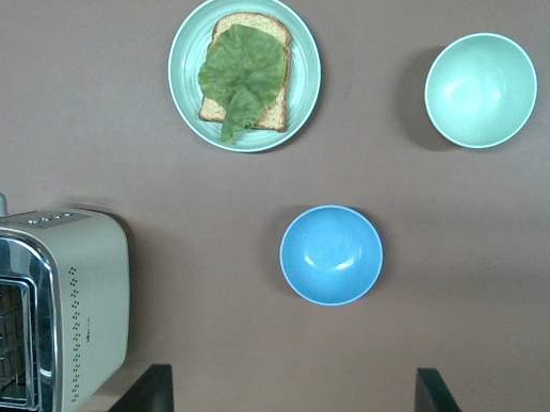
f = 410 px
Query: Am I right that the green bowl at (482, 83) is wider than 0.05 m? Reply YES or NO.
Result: YES.
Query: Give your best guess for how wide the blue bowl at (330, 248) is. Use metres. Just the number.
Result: 0.138
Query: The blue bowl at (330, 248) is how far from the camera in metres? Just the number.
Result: 0.591
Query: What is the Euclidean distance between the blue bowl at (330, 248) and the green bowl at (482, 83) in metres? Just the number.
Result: 0.297
